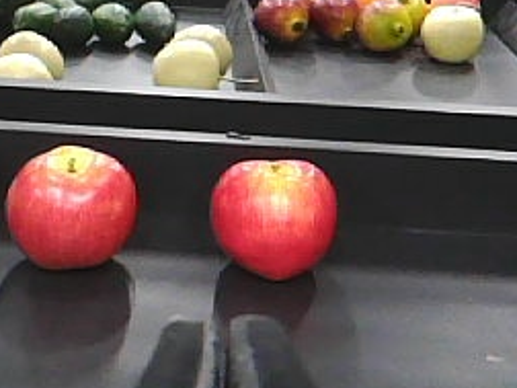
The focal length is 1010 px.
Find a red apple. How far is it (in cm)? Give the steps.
Pixel: (273, 204)
Edges: (212, 220), (335, 220)
Size in the image = 335 − 212 = 123 px
True size ≈ 9.4 cm
Depth = focal length × true size / size in the image = 1010 × 9.4 / 123 = 77.2 cm
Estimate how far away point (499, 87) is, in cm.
131.8
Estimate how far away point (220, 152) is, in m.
0.868
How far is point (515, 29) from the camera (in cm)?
152.5
